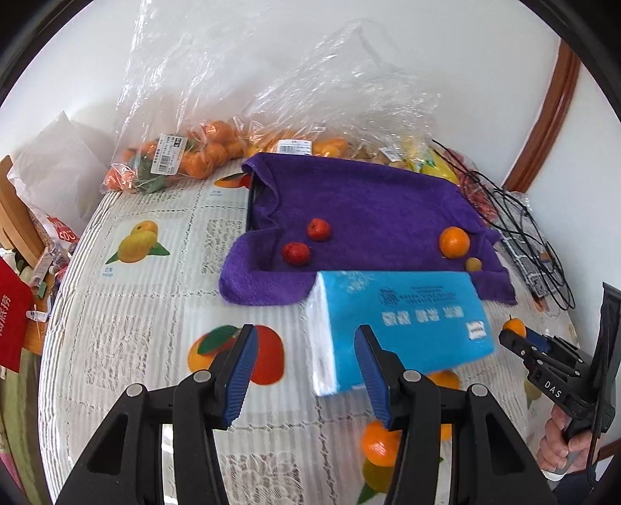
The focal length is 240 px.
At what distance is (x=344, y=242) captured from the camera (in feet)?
0.882

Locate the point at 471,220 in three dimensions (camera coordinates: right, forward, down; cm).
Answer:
(25.4, 30.2, -7.6)

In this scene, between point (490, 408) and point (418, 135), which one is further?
point (418, 135)

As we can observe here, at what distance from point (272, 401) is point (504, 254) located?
0.441 meters

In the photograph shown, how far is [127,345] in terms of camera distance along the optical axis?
0.542ft

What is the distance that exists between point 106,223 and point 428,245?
447 mm

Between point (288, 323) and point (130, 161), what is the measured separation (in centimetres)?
29.8

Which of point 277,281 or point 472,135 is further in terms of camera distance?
point 472,135

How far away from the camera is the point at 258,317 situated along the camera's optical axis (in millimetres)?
206

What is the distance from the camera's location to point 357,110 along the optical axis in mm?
303

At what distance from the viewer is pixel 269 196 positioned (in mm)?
281

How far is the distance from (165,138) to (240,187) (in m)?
0.128

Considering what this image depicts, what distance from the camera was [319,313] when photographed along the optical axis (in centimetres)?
17.1

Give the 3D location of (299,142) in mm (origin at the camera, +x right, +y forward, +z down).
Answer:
(-13, 318, -187)

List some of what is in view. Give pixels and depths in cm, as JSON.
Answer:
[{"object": "blue tissue pack", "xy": [392, 322], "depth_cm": 15.3}, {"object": "small tan fruit", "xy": [473, 264], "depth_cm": 26.3}, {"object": "purple towel", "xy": [361, 206], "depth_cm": 31.6}]

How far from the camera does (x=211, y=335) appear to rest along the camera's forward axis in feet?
0.620

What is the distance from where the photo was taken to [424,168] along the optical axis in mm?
362

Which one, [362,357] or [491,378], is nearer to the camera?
[362,357]
